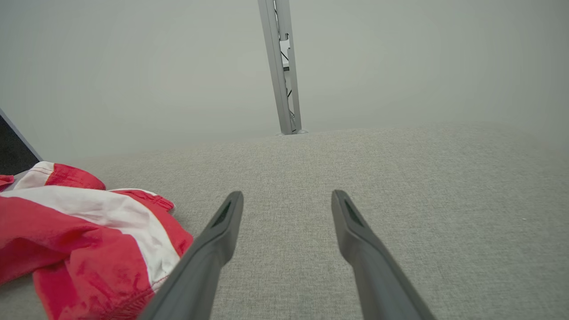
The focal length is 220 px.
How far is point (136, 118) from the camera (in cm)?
70.3
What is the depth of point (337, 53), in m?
0.558
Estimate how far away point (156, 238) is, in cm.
15.5
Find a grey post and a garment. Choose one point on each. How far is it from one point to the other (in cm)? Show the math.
Grey post: at (280, 66), depth ~ 58.9 cm
Garment: at (79, 231), depth ~ 16.0 cm
Offset in the image plane ~ 36.9 cm
Depth offset = 58.9 - 16.0 = 42.9 cm
Straight-line distance = sqrt(offset in the image plane**2 + depth offset**2) = sqrt(36.9**2 + 42.9**2) = 56.6 cm
